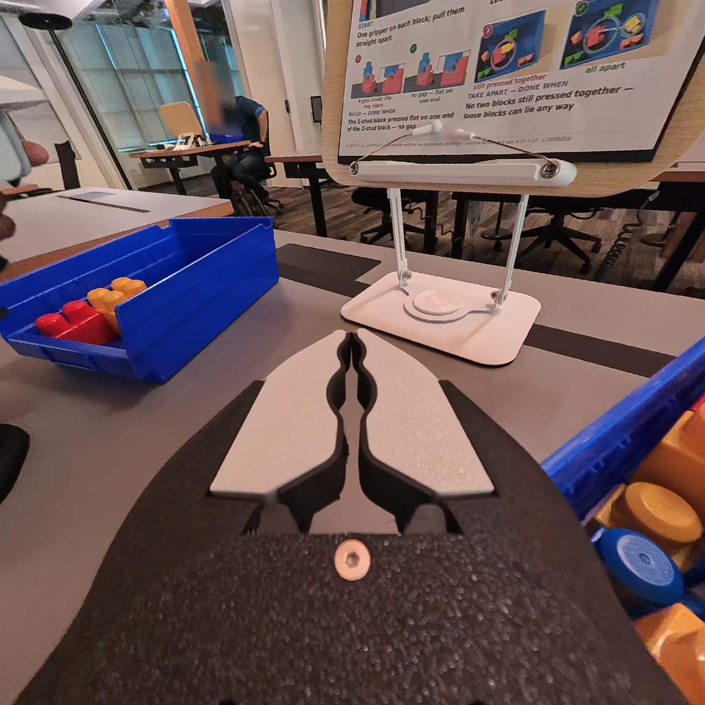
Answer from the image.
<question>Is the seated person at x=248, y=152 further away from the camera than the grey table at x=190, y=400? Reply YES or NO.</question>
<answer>YES</answer>
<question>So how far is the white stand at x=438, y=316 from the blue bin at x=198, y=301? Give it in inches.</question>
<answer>11.4 inches</answer>
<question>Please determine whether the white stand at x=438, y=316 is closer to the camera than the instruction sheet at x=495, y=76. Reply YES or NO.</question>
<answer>NO</answer>
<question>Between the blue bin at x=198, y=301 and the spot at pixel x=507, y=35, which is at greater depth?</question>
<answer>the blue bin at x=198, y=301</answer>
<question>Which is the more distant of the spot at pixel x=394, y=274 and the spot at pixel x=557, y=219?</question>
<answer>the spot at pixel x=557, y=219</answer>
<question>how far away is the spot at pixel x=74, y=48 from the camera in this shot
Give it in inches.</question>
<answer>178.7 inches</answer>
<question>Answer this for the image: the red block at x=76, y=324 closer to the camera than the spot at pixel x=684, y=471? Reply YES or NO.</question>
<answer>NO</answer>
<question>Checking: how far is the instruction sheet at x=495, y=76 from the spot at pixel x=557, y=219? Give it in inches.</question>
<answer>83.3 inches</answer>
